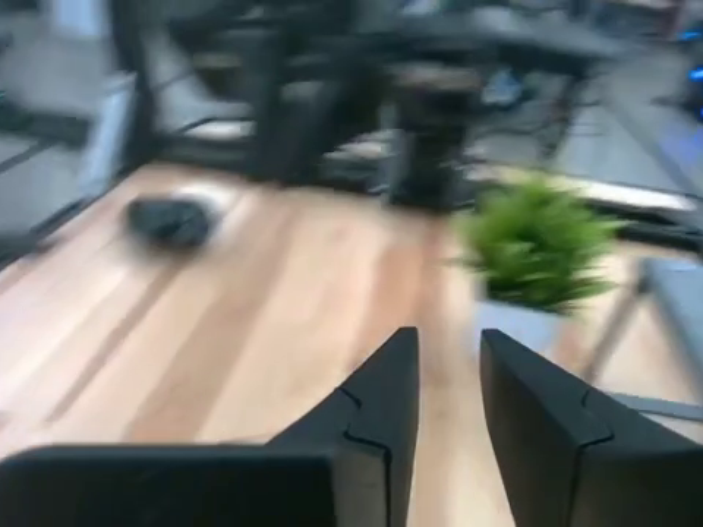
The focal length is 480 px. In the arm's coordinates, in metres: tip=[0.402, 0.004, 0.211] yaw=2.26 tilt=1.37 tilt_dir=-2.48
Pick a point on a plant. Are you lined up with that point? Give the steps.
Plant: pixel (539, 239)
Where the gripper would land if lowered straight down: below the picture
Offset right in the picture ≈ 0.098 m
Offset up in the picture ≈ 0.217 m
Picture right, in the arm's axes = (cos(yaw), sin(yaw)) = (cos(2.26), sin(2.26)) = (-0.636, 0.772)
Picture up, in the arm's axes = (-sin(yaw), cos(yaw)) = (-0.772, -0.636)
Move = offset right · picture right + offset up · picture up = 0.098 · (-0.636, 0.772) + 0.217 · (-0.772, -0.636) = (-0.230, -0.062) m
Goal = tip + move = (0.402, 0.004) + (-0.230, -0.062) = (0.172, -0.058) m
Distance to move = √((-0.230)² + (-0.062)²) = 0.238 m
Lined up (within 0.02 m)? 0.238 ≥ 0.02, so no
